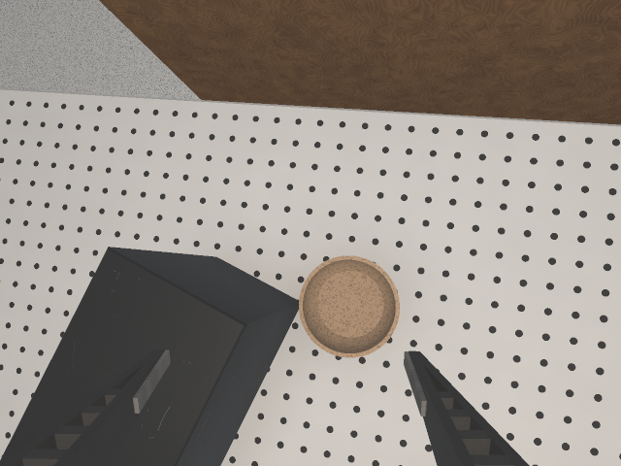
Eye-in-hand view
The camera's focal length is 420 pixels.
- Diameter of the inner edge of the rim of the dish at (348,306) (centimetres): 6 centimeters
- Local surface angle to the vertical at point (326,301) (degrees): 90 deg
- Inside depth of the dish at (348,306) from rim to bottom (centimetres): 2 centimeters
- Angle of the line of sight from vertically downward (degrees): 11 deg
